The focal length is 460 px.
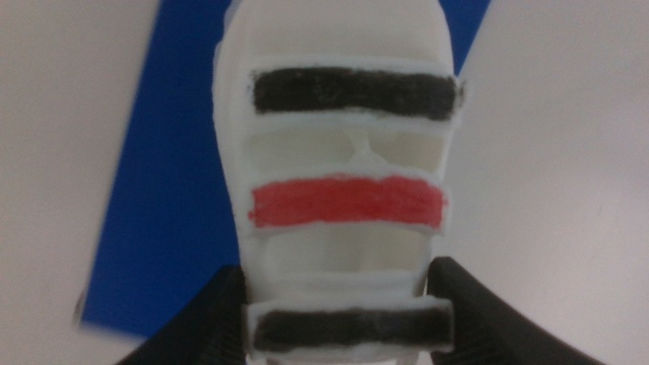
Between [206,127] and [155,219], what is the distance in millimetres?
38

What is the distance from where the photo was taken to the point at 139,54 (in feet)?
0.486

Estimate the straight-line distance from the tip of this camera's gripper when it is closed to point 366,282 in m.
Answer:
0.029

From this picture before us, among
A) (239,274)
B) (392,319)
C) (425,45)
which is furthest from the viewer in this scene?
(425,45)

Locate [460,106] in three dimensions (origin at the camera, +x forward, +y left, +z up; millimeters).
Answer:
(151, -43, 26)

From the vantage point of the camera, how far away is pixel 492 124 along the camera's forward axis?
15.5 cm

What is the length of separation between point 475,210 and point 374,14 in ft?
0.307

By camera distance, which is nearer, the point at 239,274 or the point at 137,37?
the point at 239,274

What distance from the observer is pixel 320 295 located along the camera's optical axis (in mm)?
91

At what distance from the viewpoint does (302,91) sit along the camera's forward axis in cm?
8.6

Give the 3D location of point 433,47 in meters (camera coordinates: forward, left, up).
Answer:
(0.143, -0.032, 0.043)

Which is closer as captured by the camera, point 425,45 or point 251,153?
point 251,153

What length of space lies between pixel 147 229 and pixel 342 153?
0.337 ft

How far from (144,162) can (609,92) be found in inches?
6.22

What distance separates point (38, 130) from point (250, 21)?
0.335 ft

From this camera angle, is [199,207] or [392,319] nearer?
[392,319]

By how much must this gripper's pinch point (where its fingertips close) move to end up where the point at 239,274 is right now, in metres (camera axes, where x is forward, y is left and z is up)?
(-0.008, 0.025, 0.007)

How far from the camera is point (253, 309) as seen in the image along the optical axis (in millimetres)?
92

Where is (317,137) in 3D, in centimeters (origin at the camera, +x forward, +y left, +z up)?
(8.8, 0.2, 0.9)

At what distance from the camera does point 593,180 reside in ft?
0.525

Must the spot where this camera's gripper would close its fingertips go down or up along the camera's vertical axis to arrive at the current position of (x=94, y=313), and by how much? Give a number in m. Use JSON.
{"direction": "down", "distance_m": 0.019}

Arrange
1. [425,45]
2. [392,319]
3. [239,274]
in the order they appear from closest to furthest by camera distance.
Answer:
[392,319] < [239,274] < [425,45]

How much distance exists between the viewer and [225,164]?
0.098m

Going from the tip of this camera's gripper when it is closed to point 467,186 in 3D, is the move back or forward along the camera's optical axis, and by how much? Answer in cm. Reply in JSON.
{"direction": "forward", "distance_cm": 4.2}

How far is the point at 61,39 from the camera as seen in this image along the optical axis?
0.147m

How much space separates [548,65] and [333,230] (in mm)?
105

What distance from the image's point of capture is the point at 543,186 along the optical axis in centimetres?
16.1
